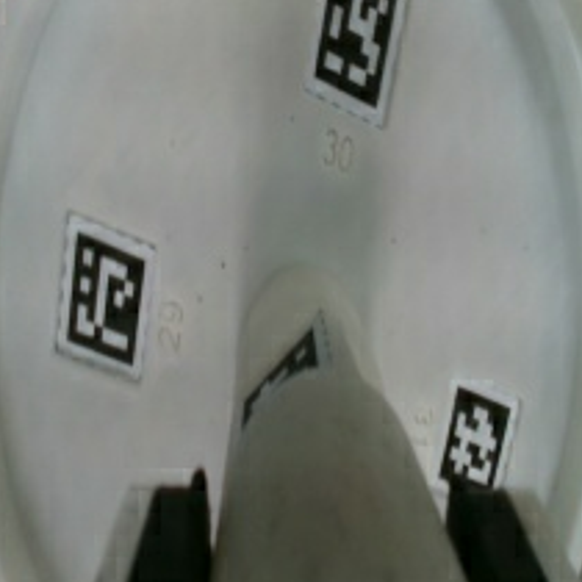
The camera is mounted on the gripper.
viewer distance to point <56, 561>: 0.147 meters
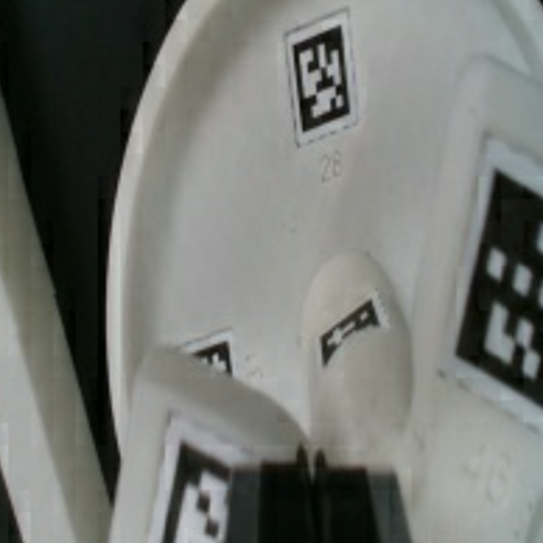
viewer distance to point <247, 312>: 0.192 meters
